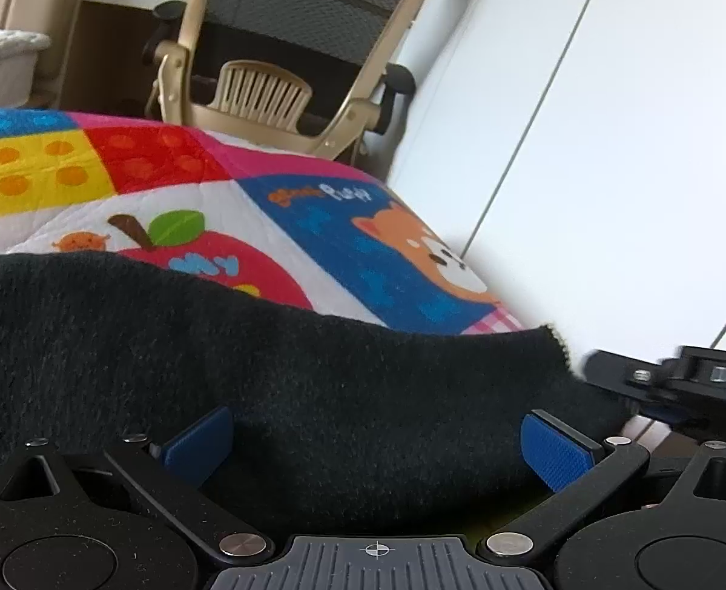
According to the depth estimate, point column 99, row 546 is 5 centimetres from the camera.
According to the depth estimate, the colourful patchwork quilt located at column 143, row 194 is 27 centimetres from the camera.
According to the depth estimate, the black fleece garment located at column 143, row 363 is 16 centimetres from the camera.
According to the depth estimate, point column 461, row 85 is 76 centimetres from the camera.
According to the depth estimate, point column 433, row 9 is 98 centimetres from the camera.
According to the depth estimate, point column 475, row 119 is 68 centimetres from the camera.
